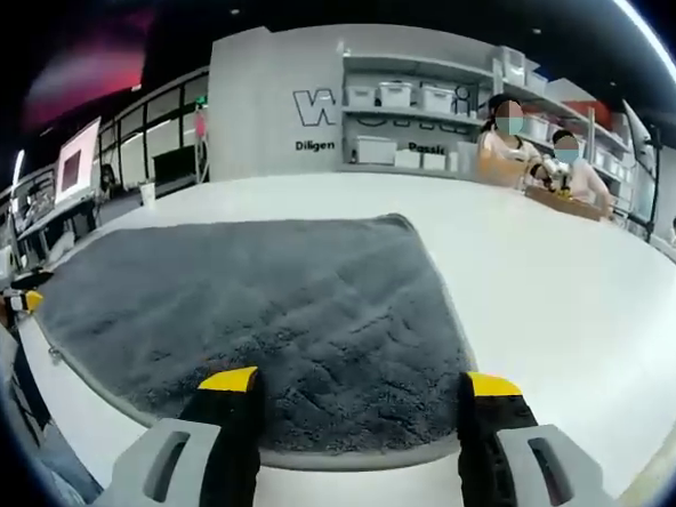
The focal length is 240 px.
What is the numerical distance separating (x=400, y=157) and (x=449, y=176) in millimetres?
518

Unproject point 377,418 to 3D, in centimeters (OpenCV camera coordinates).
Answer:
(1.7, 7.5, 9.1)

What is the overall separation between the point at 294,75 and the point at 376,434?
10.342ft

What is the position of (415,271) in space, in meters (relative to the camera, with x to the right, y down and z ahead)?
(0.071, 0.016, 0.216)

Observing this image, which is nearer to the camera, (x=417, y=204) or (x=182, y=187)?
(x=417, y=204)

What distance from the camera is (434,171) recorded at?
217.1cm

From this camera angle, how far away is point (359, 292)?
0.187 metres

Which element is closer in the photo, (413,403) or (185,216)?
(413,403)

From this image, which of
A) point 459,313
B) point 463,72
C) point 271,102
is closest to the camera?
point 459,313

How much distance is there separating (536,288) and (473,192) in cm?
64.3

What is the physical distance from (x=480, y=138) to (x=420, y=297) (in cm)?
139.1

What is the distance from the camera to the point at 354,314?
6.35 inches

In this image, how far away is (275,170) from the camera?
9.082ft

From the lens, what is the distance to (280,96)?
2383mm

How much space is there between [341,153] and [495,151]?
71.05 inches

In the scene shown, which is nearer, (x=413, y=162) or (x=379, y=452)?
(x=379, y=452)

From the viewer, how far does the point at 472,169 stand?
4.314ft

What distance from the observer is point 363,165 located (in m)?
2.233

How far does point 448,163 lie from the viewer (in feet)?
7.307

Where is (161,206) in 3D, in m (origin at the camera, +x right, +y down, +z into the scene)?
(-0.614, -0.170, 0.663)

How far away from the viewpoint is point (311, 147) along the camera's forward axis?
2.656 meters

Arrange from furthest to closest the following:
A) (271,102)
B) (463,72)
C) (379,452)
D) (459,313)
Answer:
1. (271,102)
2. (463,72)
3. (459,313)
4. (379,452)

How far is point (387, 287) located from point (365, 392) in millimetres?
101
